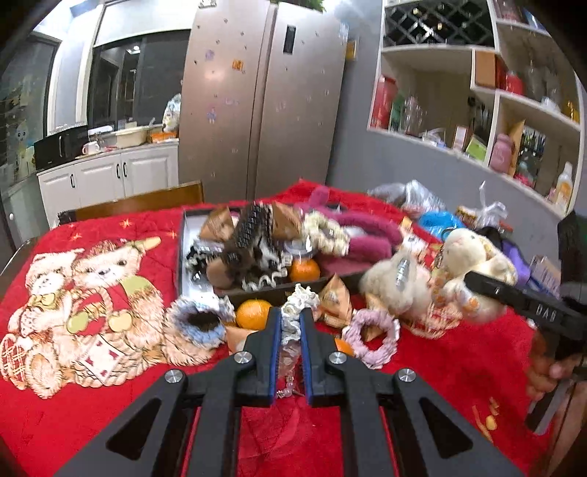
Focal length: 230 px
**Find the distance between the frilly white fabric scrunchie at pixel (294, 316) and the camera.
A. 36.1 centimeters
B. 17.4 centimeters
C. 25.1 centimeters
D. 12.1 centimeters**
D

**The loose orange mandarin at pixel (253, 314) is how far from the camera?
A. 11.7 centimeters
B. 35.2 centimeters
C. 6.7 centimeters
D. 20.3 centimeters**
D

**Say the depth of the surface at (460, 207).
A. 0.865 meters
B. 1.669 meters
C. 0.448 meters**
C

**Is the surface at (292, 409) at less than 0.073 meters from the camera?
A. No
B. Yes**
A

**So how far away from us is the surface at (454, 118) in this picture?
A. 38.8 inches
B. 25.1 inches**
B

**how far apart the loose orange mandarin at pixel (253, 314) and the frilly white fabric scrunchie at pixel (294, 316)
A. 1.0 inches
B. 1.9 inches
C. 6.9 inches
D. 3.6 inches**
D

